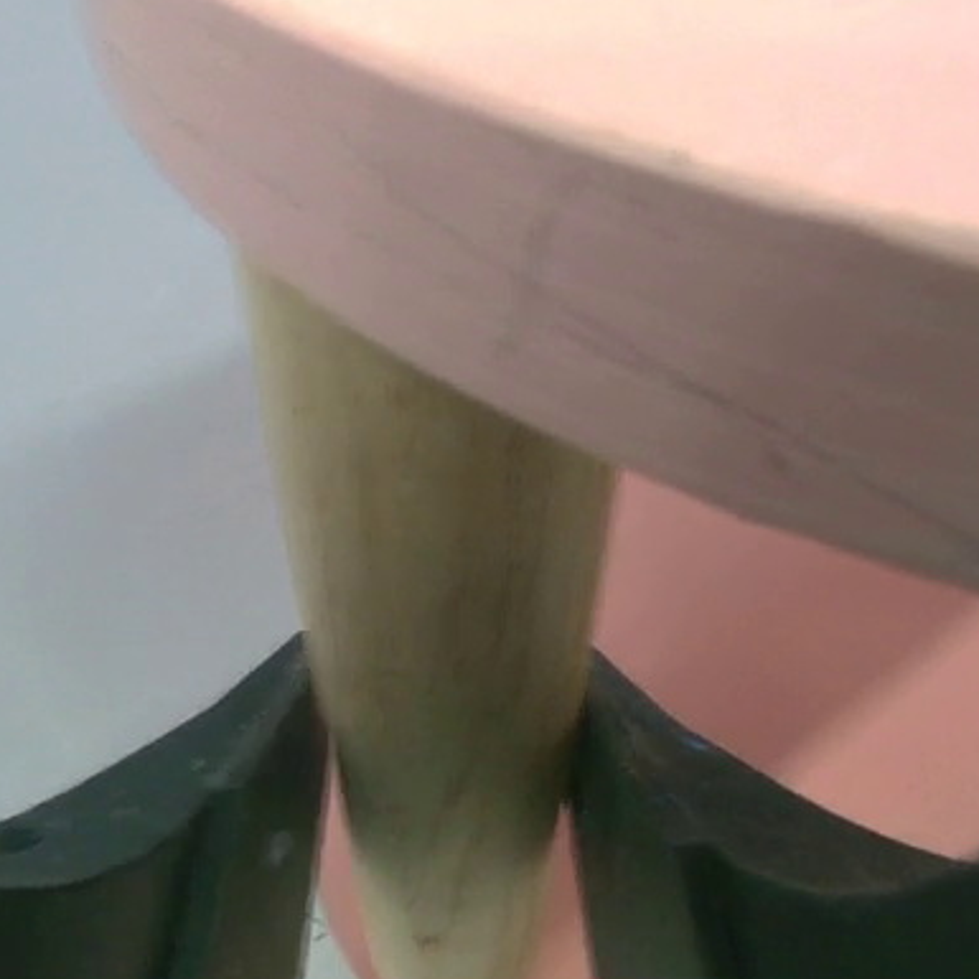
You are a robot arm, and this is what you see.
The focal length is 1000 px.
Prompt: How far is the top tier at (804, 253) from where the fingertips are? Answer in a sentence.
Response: The distance from the fingertips to the top tier at (804, 253) is 11.1 cm.

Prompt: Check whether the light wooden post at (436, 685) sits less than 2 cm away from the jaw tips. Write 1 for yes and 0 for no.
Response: 0

